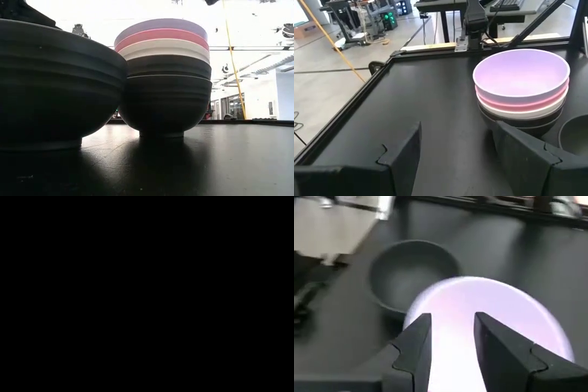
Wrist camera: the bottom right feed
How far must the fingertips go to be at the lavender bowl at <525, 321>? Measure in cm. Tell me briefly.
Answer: The fingertips are 17.2 centimeters from the lavender bowl at <525, 321>.
